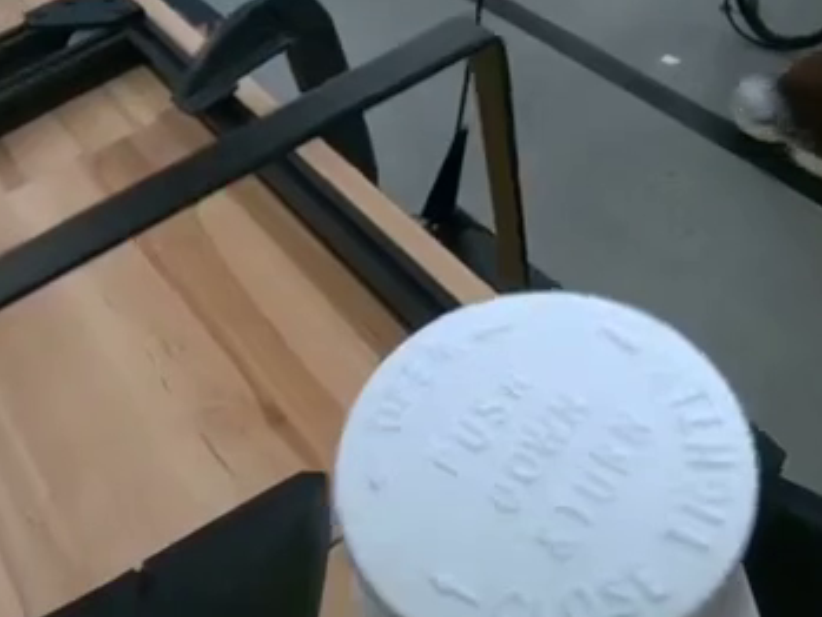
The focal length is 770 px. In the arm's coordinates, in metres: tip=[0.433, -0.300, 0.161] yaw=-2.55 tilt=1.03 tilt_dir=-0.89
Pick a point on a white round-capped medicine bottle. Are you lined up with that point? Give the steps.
White round-capped medicine bottle: pixel (547, 519)
Spot straight below the gripper: (540, 502)
Error right in the image ~ 0.002 m
Error up in the image ~ -0.012 m
Image right, in the arm's axes = (cos(yaw), sin(yaw)) = (cos(-2.55), sin(-2.55)) = (-0.830, -0.558)
Image up, in the arm's axes = (-sin(yaw), cos(yaw)) = (0.558, -0.830)
Move = error right * image right + error up * image up = 0.002 * (-0.830, -0.558) + (-0.012) * (0.558, -0.830) = (-0.008, 0.009) m
Target = tip + move = (0.433, -0.300) + (-0.008, 0.009) = (0.425, -0.291) m
Distance to move = sqrt((-0.008)**2 + 0.009**2) = 0.012 m
Lined up (within 0.02 m)? 0.012 < 0.02, so yes
